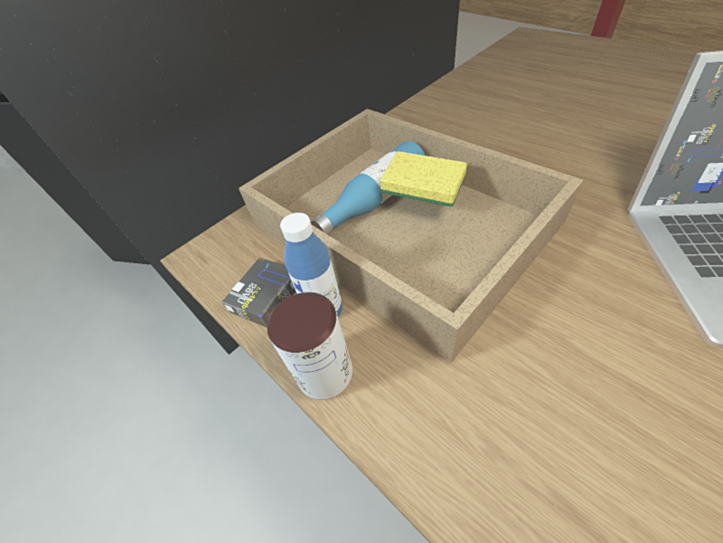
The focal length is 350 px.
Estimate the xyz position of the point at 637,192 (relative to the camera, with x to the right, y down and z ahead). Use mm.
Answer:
(392, -112, 499)

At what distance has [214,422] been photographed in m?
1.01

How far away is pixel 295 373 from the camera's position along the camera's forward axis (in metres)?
0.35

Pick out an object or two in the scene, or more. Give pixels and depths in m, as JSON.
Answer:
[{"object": "sponge", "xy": [424, 178], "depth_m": 0.511}, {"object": "bottle", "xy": [361, 192], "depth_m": 0.544}, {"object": "can", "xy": [311, 344], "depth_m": 0.307}]

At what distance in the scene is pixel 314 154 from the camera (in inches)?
24.22

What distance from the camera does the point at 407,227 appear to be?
55.8 centimetres

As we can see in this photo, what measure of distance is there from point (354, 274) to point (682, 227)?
45.6 cm

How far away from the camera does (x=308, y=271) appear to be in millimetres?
380

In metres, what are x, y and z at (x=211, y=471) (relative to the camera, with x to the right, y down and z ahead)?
(-0.393, 0.526, 0.924)

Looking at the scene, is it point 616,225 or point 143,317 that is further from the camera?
point 143,317

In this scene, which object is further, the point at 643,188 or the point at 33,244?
the point at 33,244

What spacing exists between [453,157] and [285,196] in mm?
294

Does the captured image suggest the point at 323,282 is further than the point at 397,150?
No

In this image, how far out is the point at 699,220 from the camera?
48.8 centimetres

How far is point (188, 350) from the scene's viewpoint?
3.846 feet

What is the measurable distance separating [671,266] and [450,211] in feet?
0.96

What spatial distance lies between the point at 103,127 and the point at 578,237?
80.3 centimetres

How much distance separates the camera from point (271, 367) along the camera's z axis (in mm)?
431
